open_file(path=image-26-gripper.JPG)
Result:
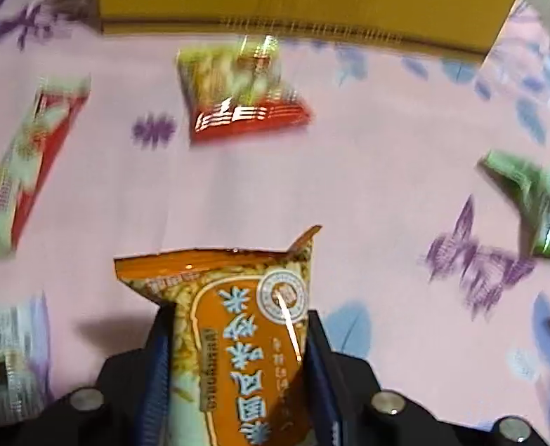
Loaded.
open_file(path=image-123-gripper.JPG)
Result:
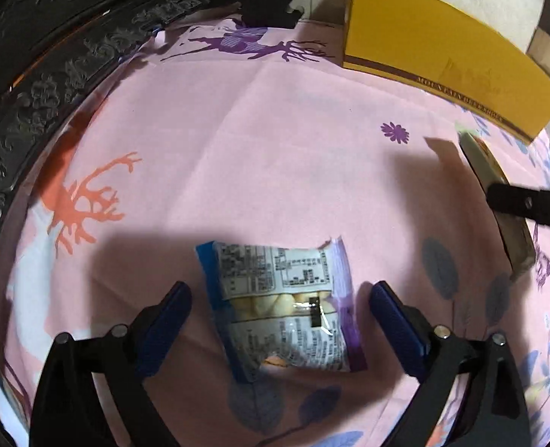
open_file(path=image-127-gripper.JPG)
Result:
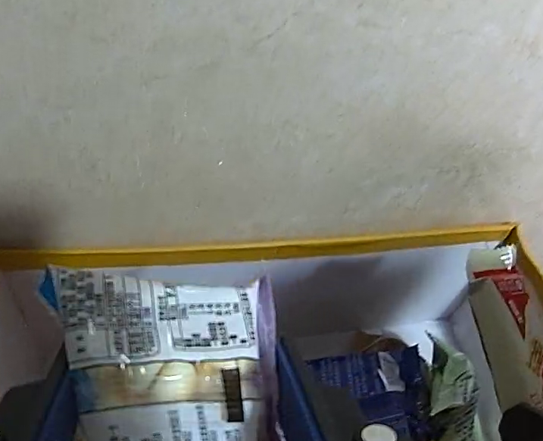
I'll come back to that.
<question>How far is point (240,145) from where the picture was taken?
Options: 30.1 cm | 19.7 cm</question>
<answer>19.7 cm</answer>
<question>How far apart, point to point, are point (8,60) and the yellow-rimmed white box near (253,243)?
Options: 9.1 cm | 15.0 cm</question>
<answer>15.0 cm</answer>
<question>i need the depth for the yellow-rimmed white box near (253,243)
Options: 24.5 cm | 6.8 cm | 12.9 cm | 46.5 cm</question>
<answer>24.5 cm</answer>
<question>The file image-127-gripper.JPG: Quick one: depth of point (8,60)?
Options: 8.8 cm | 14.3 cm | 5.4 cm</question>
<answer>14.3 cm</answer>
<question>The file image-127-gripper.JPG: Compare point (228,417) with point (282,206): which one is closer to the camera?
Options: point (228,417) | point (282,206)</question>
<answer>point (228,417)</answer>
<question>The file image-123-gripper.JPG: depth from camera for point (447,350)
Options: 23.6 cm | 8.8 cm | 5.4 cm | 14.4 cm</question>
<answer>5.4 cm</answer>
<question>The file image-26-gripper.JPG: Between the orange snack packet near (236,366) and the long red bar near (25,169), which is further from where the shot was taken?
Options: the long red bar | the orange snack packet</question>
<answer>the long red bar</answer>
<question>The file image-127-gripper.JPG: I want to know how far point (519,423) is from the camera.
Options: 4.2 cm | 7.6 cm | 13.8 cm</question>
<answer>13.8 cm</answer>
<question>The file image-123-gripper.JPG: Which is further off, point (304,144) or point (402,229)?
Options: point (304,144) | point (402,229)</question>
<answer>point (304,144)</answer>
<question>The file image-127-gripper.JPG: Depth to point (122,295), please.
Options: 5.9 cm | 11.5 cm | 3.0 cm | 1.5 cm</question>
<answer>11.5 cm</answer>
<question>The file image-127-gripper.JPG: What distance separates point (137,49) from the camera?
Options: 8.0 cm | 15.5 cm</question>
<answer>15.5 cm</answer>
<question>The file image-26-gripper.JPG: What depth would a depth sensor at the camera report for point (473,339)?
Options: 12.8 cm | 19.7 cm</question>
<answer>19.7 cm</answer>
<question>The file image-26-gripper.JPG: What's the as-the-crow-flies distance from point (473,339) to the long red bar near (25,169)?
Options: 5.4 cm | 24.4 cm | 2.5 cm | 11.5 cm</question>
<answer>24.4 cm</answer>
